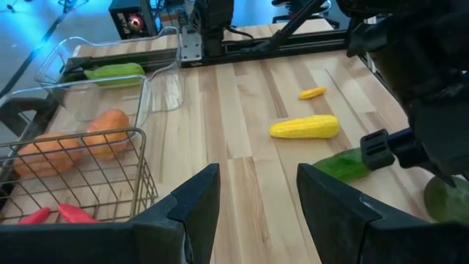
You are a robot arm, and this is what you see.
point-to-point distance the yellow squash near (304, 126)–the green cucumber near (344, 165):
96 mm.
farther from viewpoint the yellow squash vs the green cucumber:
The yellow squash.
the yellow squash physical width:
36 mm.
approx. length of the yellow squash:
121 mm.
